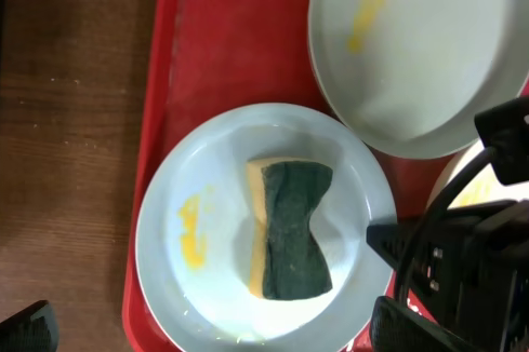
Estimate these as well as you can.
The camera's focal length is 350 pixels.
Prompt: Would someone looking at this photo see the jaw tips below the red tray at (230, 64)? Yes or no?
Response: Yes.

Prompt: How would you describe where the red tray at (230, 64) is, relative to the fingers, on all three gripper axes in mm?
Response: Reaching the red tray means the fingers travel 11 mm right, 47 mm up and 190 mm forward.

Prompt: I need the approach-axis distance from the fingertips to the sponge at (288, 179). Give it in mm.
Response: Counting only the direction the gripper points, the sponge is ahead of the jaw tips by 132 mm.

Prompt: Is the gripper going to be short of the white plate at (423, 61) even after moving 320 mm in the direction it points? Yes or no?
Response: No

